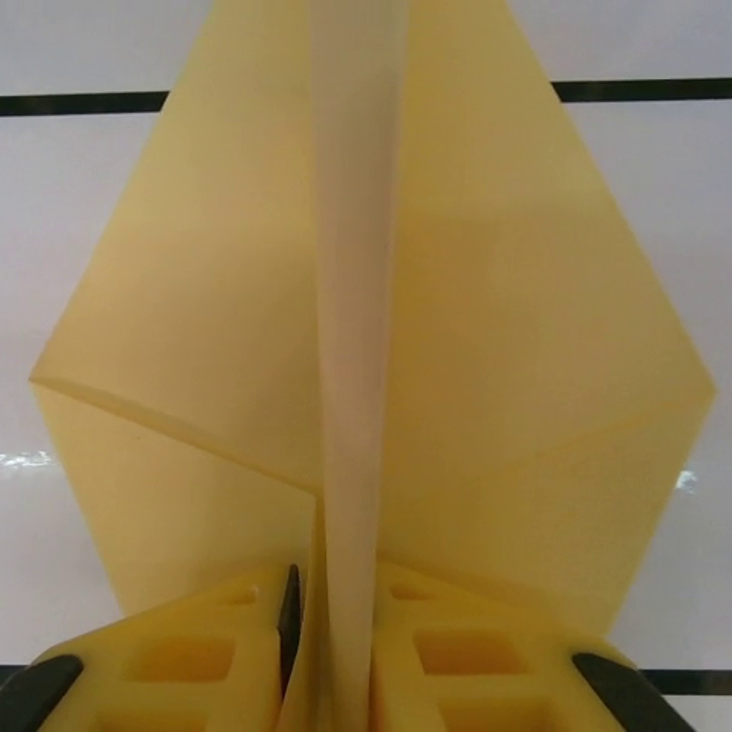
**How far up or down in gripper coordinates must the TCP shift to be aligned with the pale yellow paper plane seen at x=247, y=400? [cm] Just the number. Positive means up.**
2.3

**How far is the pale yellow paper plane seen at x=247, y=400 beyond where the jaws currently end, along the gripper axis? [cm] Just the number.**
2.0

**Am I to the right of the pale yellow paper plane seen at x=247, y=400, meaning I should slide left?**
yes

